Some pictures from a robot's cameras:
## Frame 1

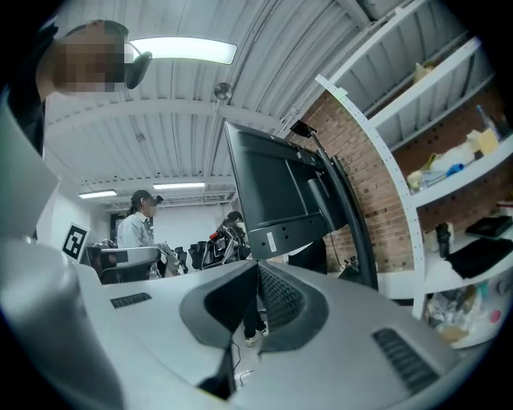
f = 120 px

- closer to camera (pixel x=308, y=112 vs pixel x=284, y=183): pixel x=284, y=183
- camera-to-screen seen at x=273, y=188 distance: 0.502 m
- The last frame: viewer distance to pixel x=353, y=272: 0.655 m
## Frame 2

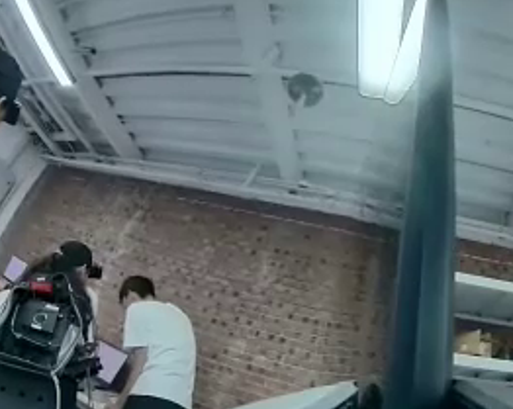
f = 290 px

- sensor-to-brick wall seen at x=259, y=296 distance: 2.200 m
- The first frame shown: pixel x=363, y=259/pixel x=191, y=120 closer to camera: pixel x=363, y=259
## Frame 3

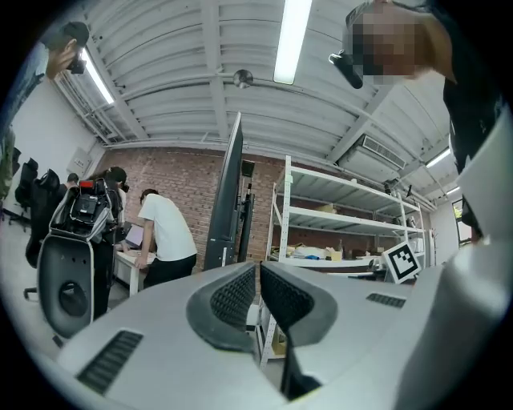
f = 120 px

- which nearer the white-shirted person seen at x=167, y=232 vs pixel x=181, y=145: the white-shirted person seen at x=167, y=232
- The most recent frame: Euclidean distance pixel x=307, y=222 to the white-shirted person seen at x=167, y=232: 1.392 m
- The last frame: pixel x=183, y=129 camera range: 1.941 m
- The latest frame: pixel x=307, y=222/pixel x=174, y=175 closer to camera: pixel x=307, y=222
